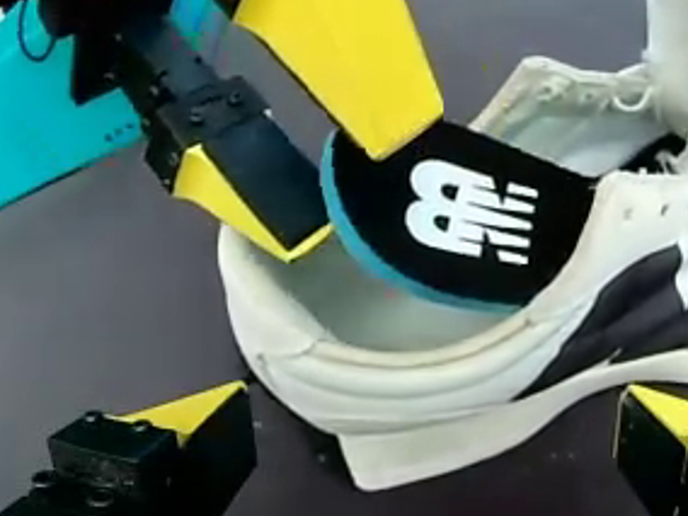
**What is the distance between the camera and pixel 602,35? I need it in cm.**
Roughly 33.3 cm.

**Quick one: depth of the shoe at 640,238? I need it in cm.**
Roughly 12.2 cm.

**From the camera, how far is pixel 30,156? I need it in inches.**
Roughly 17.2 in.

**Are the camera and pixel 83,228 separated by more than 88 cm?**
No.

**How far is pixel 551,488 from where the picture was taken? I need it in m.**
Roughly 0.174 m.

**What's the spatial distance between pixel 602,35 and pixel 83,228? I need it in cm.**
Roughly 44.6 cm.

